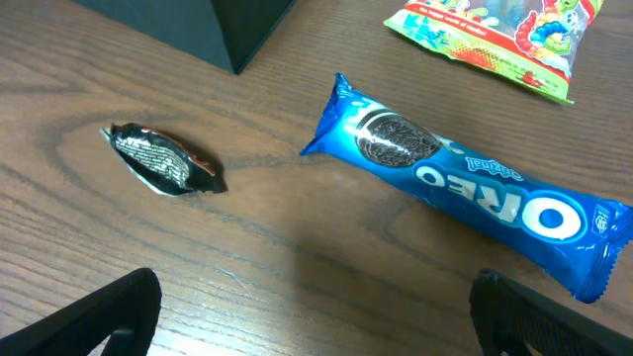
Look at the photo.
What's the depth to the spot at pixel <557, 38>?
about 9.0 in

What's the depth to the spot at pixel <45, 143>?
about 8.8 in

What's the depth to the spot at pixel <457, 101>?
about 9.4 in

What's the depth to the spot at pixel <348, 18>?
about 10.6 in

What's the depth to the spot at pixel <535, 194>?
about 6.5 in

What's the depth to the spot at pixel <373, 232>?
about 8.0 in

